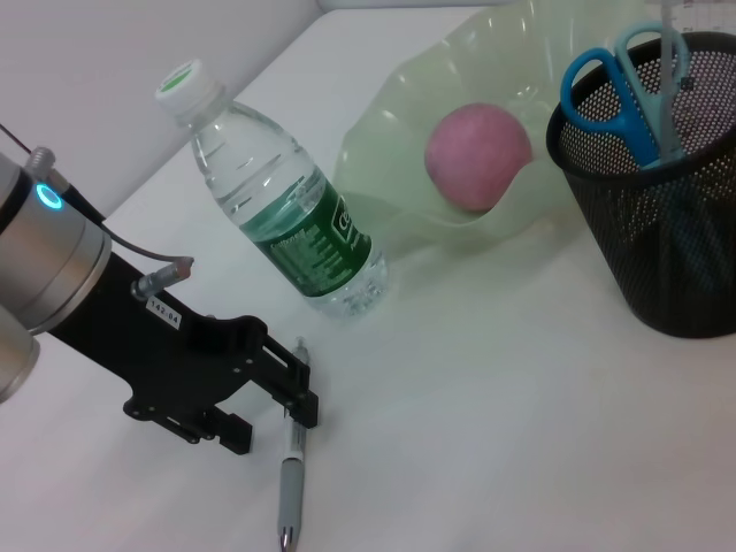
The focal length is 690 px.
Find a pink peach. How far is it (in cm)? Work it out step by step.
Position in the image: (477, 154)
Endpoints: (441, 195), (509, 112)
Span in the image = √((509 - 441)² + (195 - 112)²) = 107 px
True span ≈ 6.4 cm
Distance = focal length · true span / span in the image = 690 · 6.4 / 107 = 41.3 cm
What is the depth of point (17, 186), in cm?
28.1
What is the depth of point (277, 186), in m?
0.388
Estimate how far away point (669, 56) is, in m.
0.282
